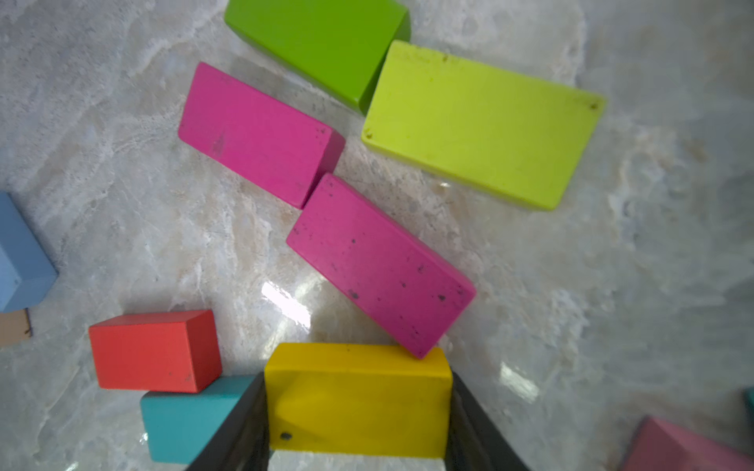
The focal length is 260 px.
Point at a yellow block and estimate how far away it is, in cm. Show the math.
Pixel: (496, 128)
Edges: (376, 89), (580, 156)
Size in pixels = √((580 − 376)² + (156 − 89)²) = 215 px
Actual size ≈ 6.1 cm
Depth = focal length × actual size ÷ size in pixels = 260 × 6.1 ÷ 215 = 7.4 cm
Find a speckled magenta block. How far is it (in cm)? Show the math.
Pixel: (409, 290)
Edges: (305, 207), (451, 324)
Size in pixels = √((451 − 305)² + (324 − 207)²) = 187 px
Actual size ≈ 6.1 cm
Depth = focal length × actual size ÷ size in pixels = 260 × 6.1 ÷ 187 = 8.5 cm
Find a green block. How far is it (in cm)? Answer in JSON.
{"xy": [331, 38], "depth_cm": 8.7}
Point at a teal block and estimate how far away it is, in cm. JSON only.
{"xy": [184, 419], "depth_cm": 11.6}
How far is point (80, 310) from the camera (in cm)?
14.9
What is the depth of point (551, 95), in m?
0.07
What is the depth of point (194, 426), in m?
0.12
